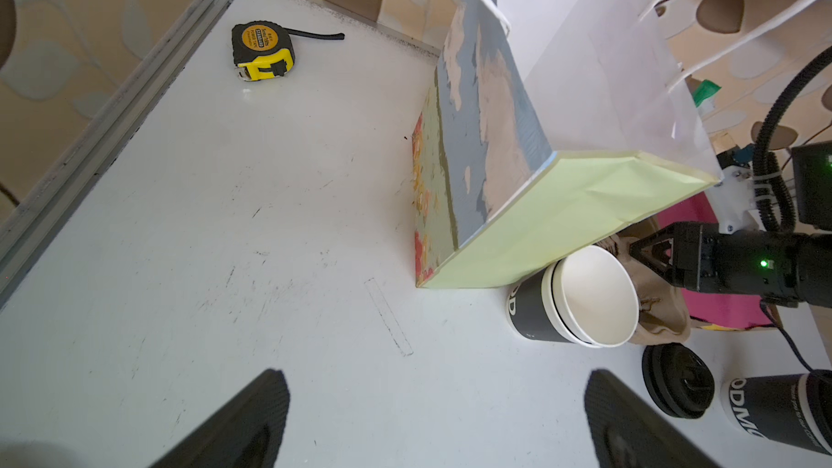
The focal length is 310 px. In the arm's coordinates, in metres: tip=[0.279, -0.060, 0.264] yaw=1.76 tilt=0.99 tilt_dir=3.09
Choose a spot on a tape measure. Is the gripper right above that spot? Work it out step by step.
Tape measure: pixel (263, 57)
Spot straight below the gripper: (352, 384)
Gap right in the image ~ -0.155 m
Gap up in the image ~ 0.336 m
Image right, in the arm's axes = (cos(yaw), sin(yaw)) = (cos(1.76), sin(1.76)) = (-0.188, 0.982)
Image up, in the arm's axes = (-sin(yaw), cos(yaw)) = (-0.982, -0.188)
Move = gap right * image right + gap up * image up = -0.155 * (-0.188, 0.982) + 0.336 * (-0.982, -0.188) = (-0.301, -0.215) m
Target = tip + move = (0.279, -0.060) + (-0.301, -0.215) = (-0.022, -0.275) m
Length of the move = sqrt((-0.301)**2 + (-0.215)**2) = 0.370 m
Lined up (within 0.02 m)? 0.370 >= 0.02, so no
